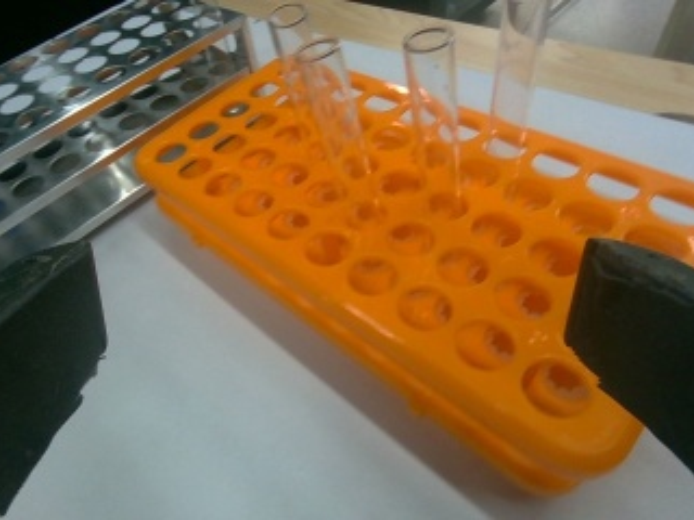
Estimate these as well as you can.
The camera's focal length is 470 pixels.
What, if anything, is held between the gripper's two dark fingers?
Nothing

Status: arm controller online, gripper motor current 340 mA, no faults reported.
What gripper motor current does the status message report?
The gripper motor current is reported as 340 mA.

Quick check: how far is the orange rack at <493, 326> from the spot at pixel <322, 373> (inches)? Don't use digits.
Three inches

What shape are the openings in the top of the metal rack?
Round

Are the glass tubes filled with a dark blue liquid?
No, the glass tubes look clear and hold no dark blue liquid.

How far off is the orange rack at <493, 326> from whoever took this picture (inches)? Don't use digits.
Six inches

